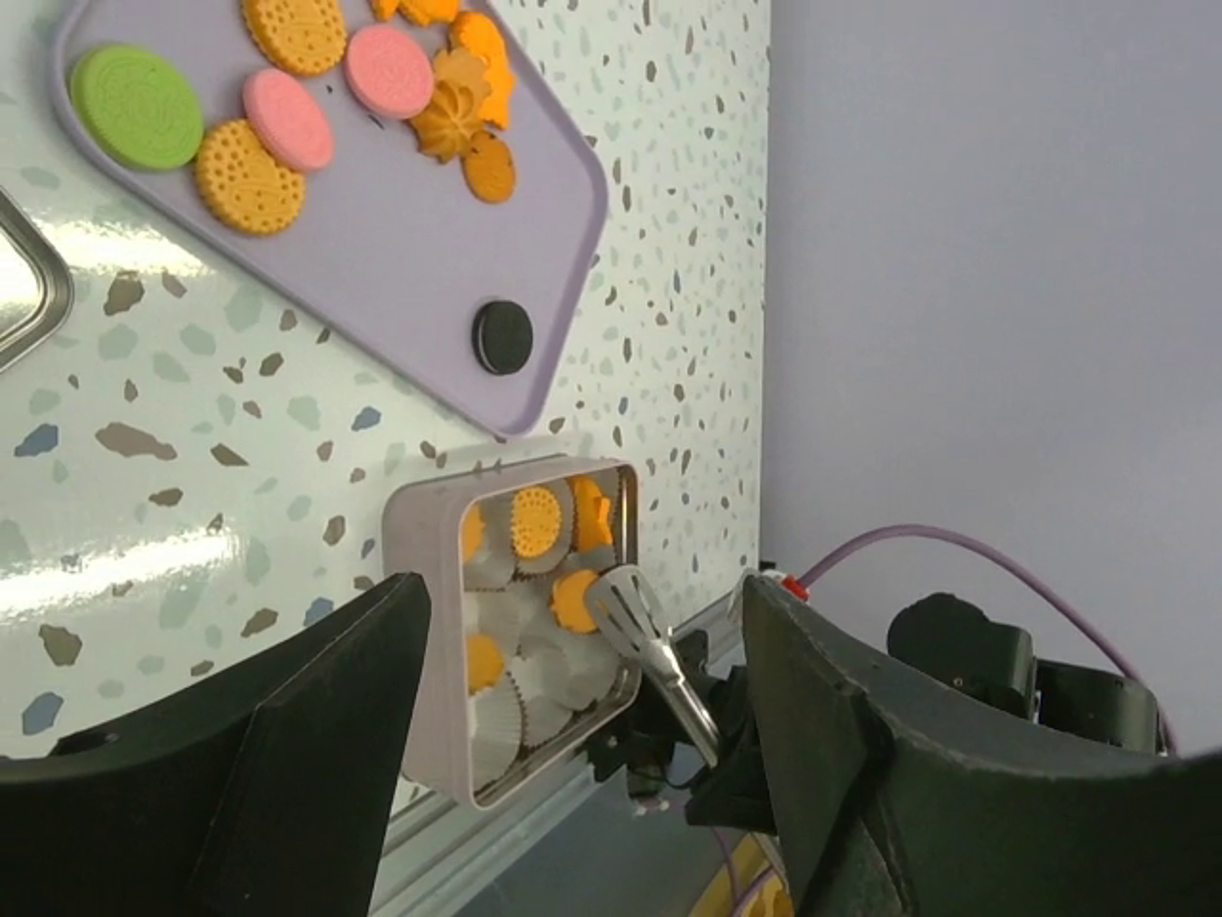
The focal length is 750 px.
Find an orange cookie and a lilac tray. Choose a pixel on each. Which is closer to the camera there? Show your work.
Orange cookie: pixel (489, 172), depth ≈ 44.6 cm
Lilac tray: pixel (392, 253), depth ≈ 39.7 cm
Compare the depths: 39.7 < 44.6
Closer: lilac tray
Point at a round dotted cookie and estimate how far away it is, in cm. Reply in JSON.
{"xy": [256, 195], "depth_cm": 32.2}
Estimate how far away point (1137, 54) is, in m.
0.654
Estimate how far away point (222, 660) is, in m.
0.339
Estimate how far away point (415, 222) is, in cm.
41.0
